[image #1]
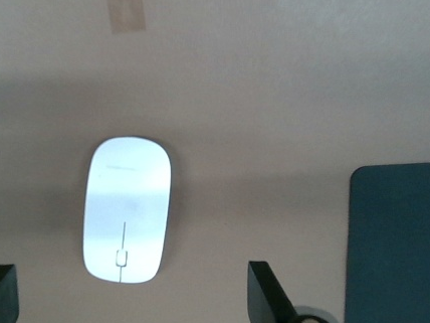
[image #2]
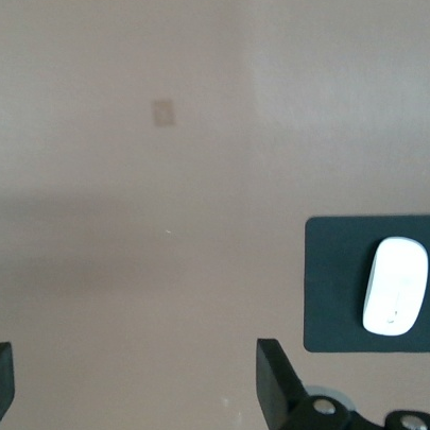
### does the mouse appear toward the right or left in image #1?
Left

